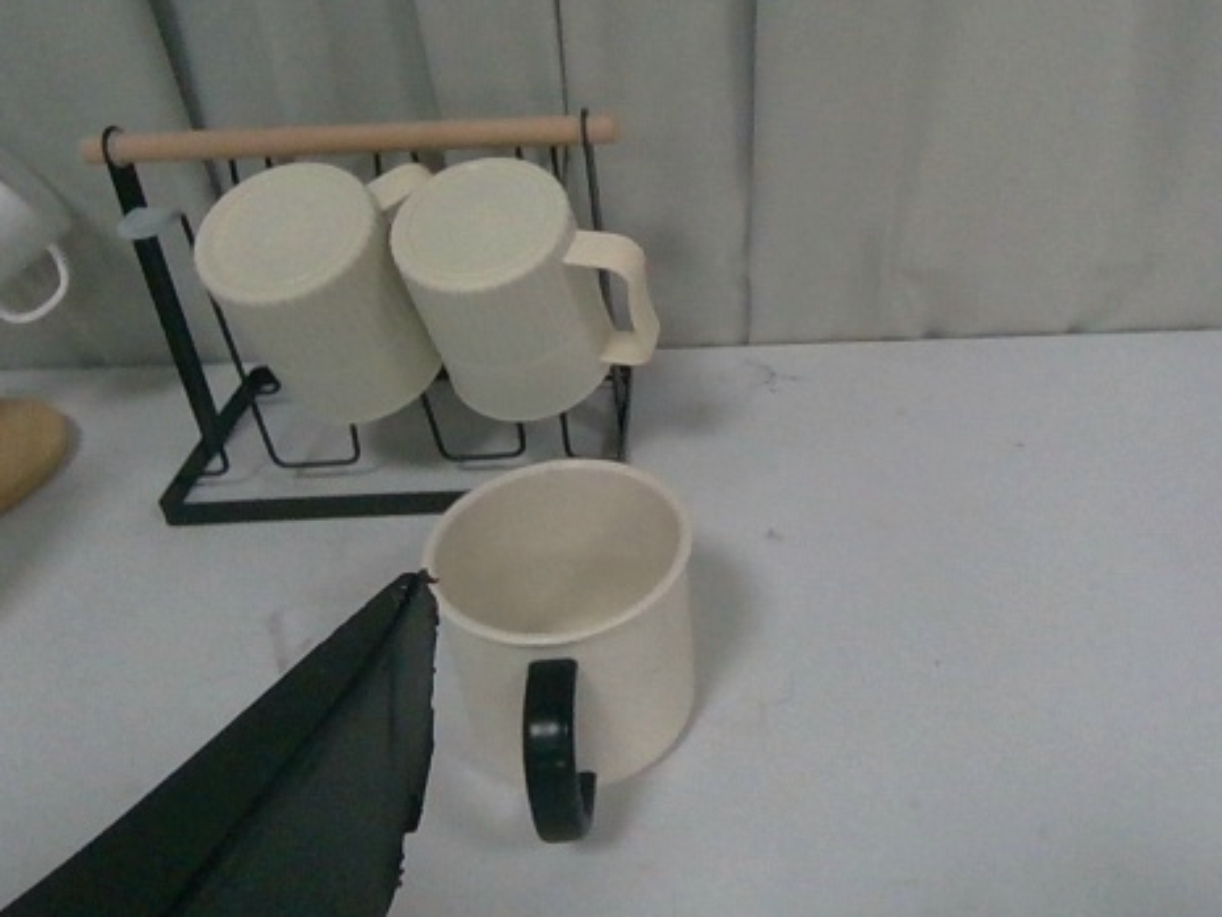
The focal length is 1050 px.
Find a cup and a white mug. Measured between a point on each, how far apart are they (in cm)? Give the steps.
Cup: pixel (558, 566), depth ≈ 43.6 cm
White mug: pixel (290, 250), depth ≈ 42.3 cm
Gap across the image ≈ 16.9 cm
Depth gap = 43.6 - 42.3 = 1.3 cm
Total distance = sqrt(gap across the image^2 + depth gap^2) = sqrt(16.9^2 + 1.3^2) = 16.9 cm
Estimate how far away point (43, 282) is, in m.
0.544
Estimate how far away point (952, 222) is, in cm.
59.2
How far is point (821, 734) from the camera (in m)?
0.400
